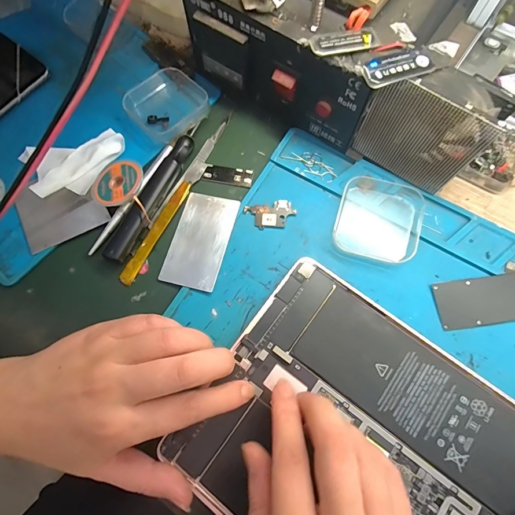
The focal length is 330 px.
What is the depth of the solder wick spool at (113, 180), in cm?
27.4
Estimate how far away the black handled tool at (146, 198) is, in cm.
27.5
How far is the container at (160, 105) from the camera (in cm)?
29.9
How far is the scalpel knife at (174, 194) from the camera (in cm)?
28.1
